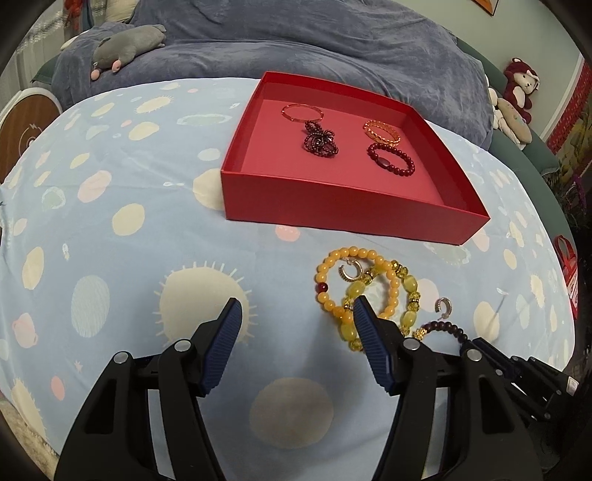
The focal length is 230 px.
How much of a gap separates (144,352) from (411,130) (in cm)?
42.2

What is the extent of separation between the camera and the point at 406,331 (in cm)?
14.2

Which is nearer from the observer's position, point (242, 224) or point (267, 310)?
point (267, 310)

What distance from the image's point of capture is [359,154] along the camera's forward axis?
10.02 inches

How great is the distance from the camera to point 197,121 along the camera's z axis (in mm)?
246

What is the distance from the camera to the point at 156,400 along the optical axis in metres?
0.093

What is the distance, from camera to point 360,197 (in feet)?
0.488

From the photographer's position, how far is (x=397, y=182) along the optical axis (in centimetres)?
23.9

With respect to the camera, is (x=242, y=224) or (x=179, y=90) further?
(x=179, y=90)

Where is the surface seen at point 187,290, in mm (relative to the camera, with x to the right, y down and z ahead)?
(-73, 33, 138)

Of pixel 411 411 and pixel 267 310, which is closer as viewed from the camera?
pixel 411 411

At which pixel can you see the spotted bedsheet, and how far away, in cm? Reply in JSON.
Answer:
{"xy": [111, 222], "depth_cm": 15.0}

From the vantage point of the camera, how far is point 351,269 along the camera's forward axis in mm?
168

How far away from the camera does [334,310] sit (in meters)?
0.141

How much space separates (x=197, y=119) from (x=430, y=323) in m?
0.341

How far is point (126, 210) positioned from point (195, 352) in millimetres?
157

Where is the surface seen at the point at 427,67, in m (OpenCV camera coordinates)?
(0.707, -0.929, 0.802)

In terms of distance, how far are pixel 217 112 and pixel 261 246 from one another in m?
0.221
